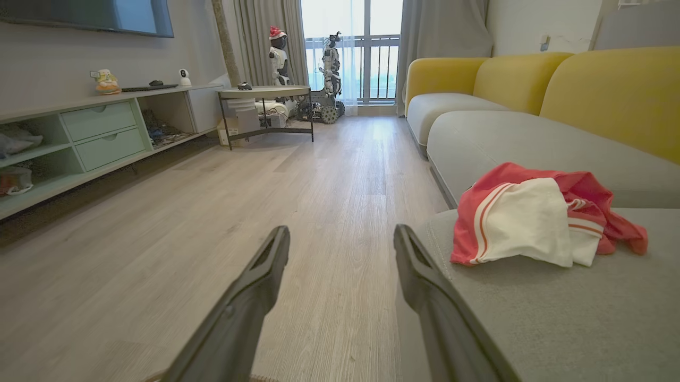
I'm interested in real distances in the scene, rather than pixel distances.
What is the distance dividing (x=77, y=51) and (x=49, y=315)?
1.686m

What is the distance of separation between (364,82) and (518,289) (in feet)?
12.608

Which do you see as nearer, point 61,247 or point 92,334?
point 92,334

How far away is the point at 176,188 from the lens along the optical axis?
1575 mm

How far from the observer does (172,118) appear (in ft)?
6.807

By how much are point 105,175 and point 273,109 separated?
1.665m

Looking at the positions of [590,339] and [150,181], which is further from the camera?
[150,181]

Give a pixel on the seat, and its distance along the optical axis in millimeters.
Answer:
[558, 318], 273 millimeters

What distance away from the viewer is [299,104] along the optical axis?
11.517ft

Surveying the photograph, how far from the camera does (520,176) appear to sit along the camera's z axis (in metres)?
0.393

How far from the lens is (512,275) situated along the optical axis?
1.092ft

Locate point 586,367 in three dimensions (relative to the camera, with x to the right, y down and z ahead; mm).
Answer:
(222, 159, 228)

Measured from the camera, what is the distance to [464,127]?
1.195 meters

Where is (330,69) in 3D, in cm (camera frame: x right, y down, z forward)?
(-11.2, -147.6, 321.4)

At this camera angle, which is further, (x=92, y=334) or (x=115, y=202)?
(x=115, y=202)

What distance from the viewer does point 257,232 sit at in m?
1.105

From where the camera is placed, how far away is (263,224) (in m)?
1.158

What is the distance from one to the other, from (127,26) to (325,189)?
6.244 feet
